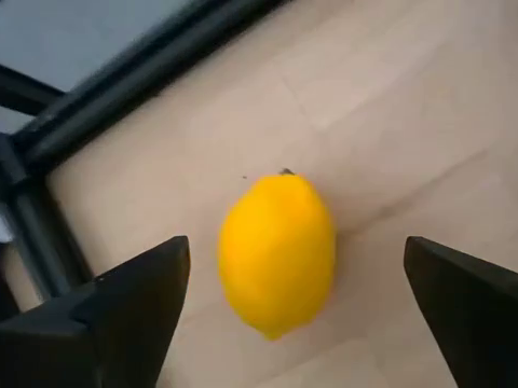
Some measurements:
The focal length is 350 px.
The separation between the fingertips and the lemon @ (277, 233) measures 0.02 meters.
